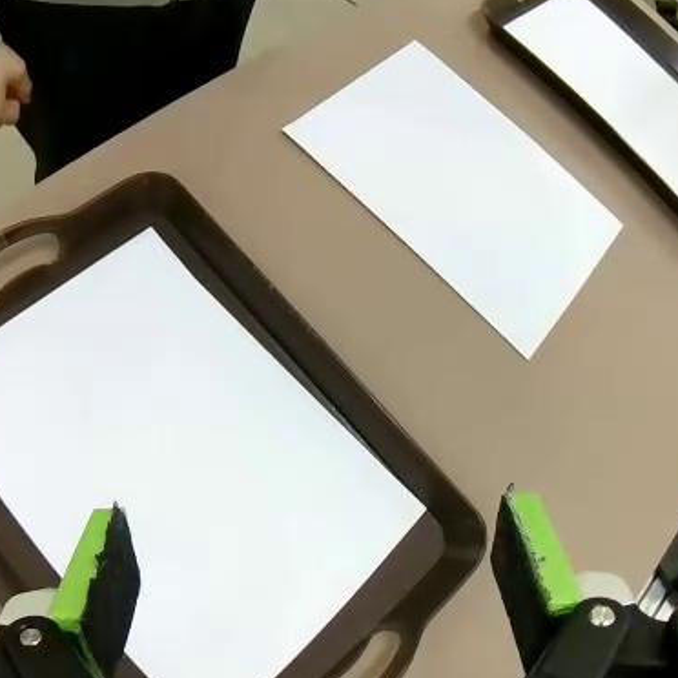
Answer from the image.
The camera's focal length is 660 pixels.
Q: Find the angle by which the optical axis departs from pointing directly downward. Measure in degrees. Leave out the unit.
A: 26
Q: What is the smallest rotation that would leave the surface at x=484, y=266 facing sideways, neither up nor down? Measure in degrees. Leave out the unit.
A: 90
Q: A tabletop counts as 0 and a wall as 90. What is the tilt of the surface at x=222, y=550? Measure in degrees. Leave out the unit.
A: 1
